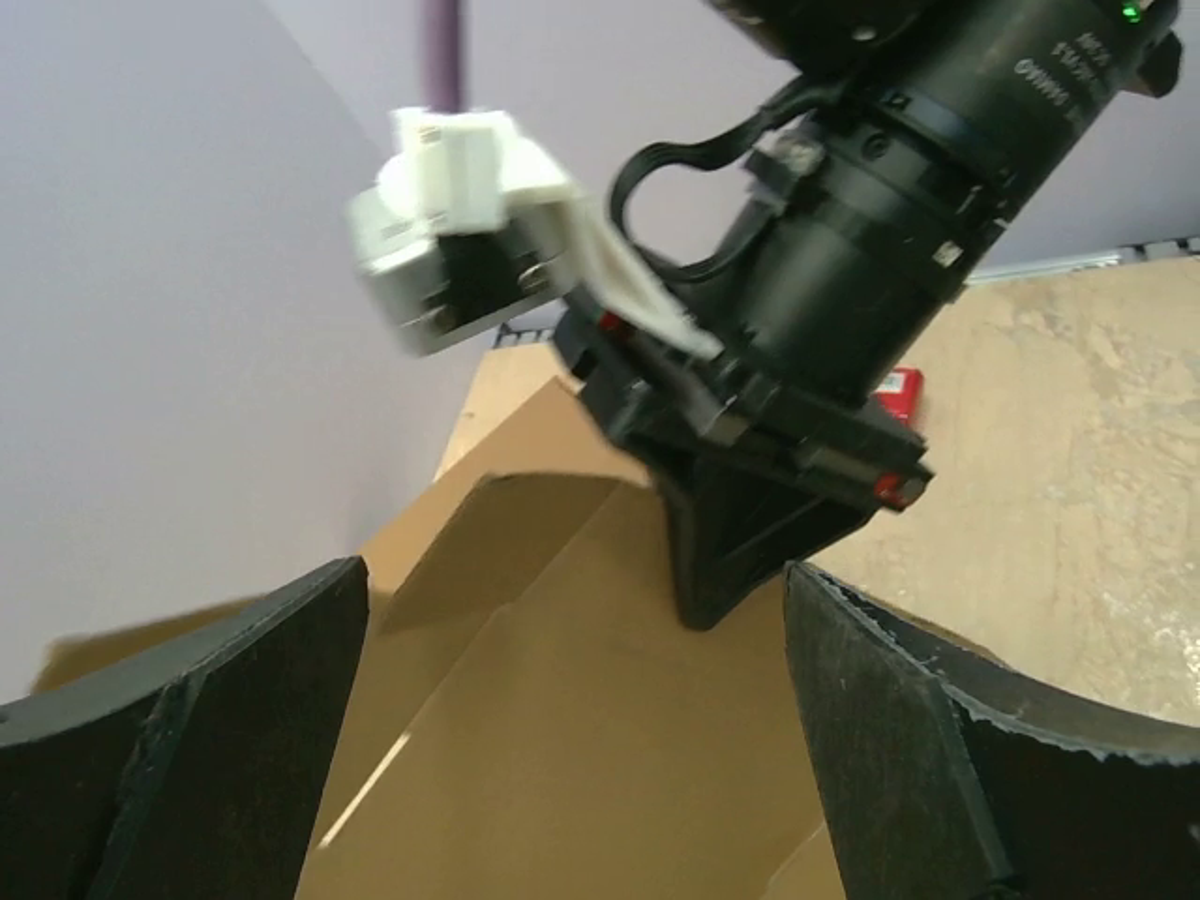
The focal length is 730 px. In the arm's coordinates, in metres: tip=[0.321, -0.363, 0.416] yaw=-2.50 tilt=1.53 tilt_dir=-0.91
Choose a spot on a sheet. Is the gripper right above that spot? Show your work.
Sheet: at (544, 749)
Spot straight below the gripper: (884, 880)
Offset right in the image ≈ -0.059 m
Offset up in the image ≈ -0.001 m
Image right, in the arm's axes = (cos(yaw), sin(yaw)) = (cos(-2.50), sin(-2.50)) = (-0.801, -0.598)
Image up, in the arm's axes = (-sin(yaw), cos(yaw)) = (0.598, -0.801)
Move = offset right × image right + offset up × image up = -0.059 × (-0.801, -0.598) + (-0.001) × (0.598, -0.801) = (0.047, 0.036) m
New position = tip + move = (0.321, -0.363) + (0.047, 0.036) = (0.368, -0.327) m
Distance to move = √(0.047² + 0.036²) = 0.059 m
Lined up (within 0.02 m)? 0.059 ≥ 0.02, so no
